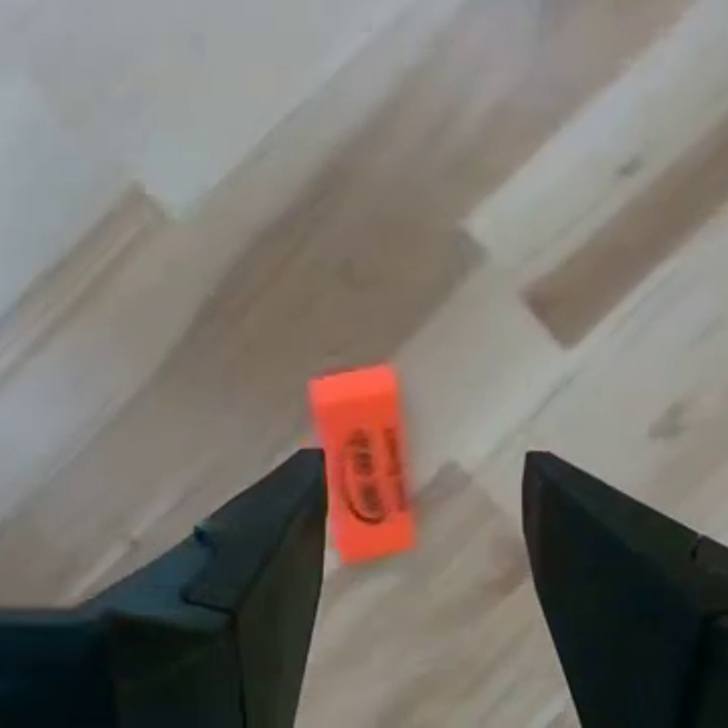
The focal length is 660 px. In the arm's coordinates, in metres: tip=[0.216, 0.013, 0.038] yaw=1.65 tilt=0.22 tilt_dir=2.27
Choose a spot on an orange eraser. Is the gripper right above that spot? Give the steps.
Orange eraser: pixel (356, 395)
Going straight down, the gripper lands at: (377, 397)
Error right in the image ≈ -0.006 m
Error up in the image ≈ 0.001 m
Image right, in the arm's axes = (cos(yaw), sin(yaw)) = (cos(1.65), sin(1.65)) = (-0.079, 0.997)
Image up, in the arm's axes = (-sin(yaw), cos(yaw)) = (-0.997, -0.079)
Move = error right · image right + error up · image up = -0.006 · (-0.079, 0.997) + 0.001 · (-0.997, -0.079) = (-0.001, -0.006) m
Target = tip + move = (0.216, 0.013) + (-0.001, -0.006) = (0.215, 0.007) m
Distance to move = √((-0.001)² + (-0.006)²) = 0.006 m
Lined up (within 0.02 m)? 0.006 < 0.02, so yes
